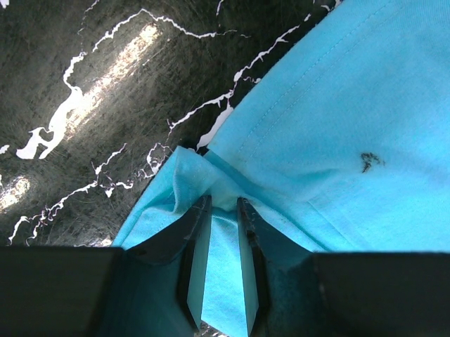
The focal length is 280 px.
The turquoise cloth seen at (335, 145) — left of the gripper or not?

no

